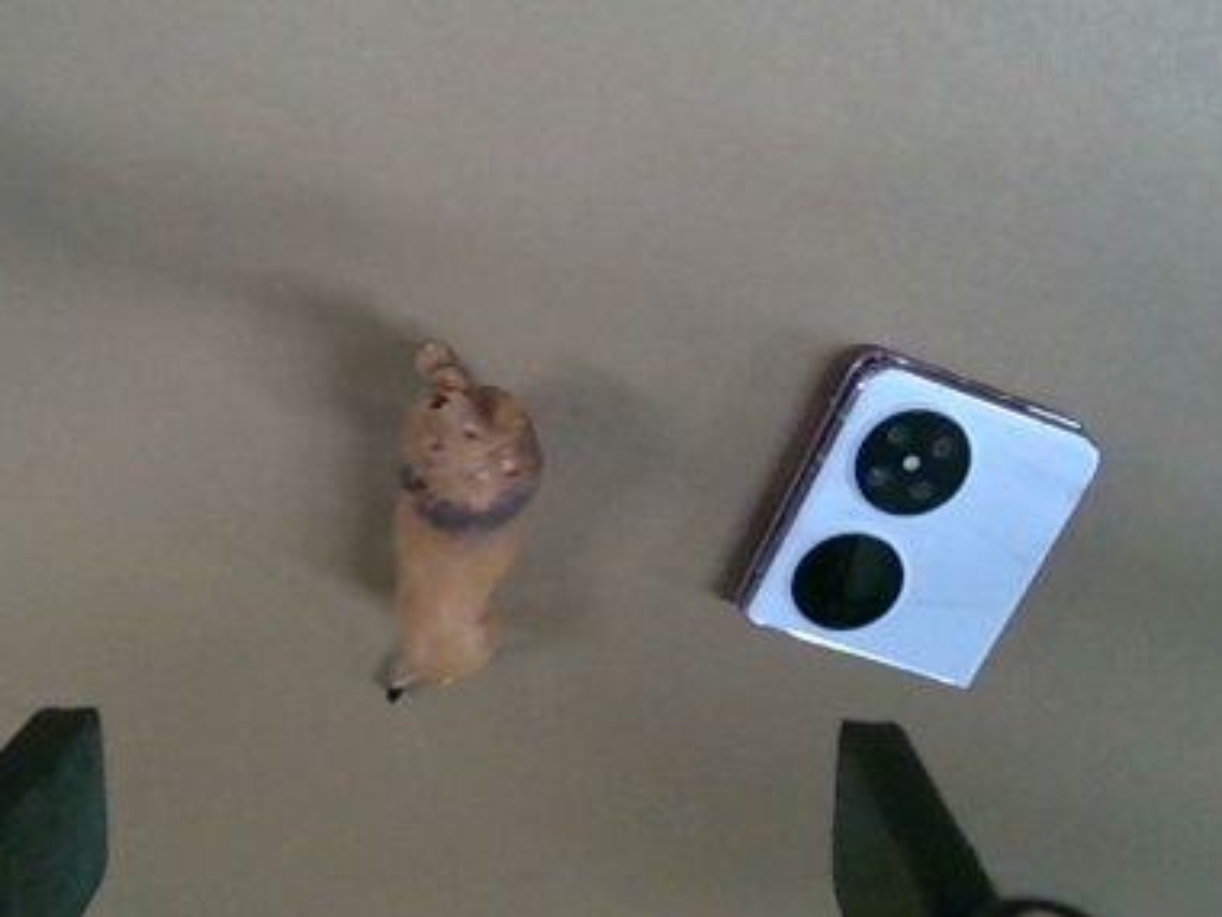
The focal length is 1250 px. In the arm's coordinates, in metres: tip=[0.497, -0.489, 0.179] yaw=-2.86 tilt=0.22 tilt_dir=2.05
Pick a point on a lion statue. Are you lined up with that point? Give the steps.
Lion statue: pixel (461, 519)
Spot straight below the gripper: (479, 466)
Offset right in the image ≈ -0.005 m
Offset up in the image ≈ -0.014 m
Image right, in the arm's axes = (cos(yaw), sin(yaw)) = (cos(-2.86), sin(-2.86)) = (-0.961, -0.278)
Image up, in the arm's axes = (-sin(yaw), cos(yaw)) = (0.278, -0.961)
Move = offset right * image right + offset up * image up = -0.005 * (-0.961, -0.278) + (-0.014) * (0.278, -0.961) = (0.001, 0.015) m
Target = tip + move = (0.497, -0.489) + (0.001, 0.015) = (0.498, -0.474) m
Distance to move = sqrt(0.001^2 + 0.015^2) = 0.015 m
Lined up (within 0.02 m)? 0.015 < 0.02, so yes
